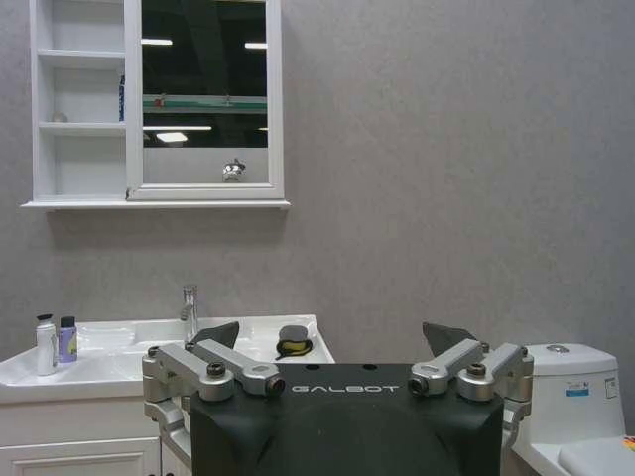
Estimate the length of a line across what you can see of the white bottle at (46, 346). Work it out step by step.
Real size ≈ 15.0 cm
Opposite edges: (46, 314), (47, 374)
Size in the image = √((47 - 46)² + (374 - 314)²) = 60 px
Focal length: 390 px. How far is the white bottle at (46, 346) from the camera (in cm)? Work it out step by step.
Depth = focal length × real size / size in the image = 390 × 15.0 / 60 = 97.5 cm
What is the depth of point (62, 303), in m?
1.244
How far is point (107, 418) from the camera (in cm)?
81.2
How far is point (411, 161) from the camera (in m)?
1.352
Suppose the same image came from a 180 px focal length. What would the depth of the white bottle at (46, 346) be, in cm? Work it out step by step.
Depth = focal length × real size / size in the image = 180 × 15.0 / 60 = 45.0 cm
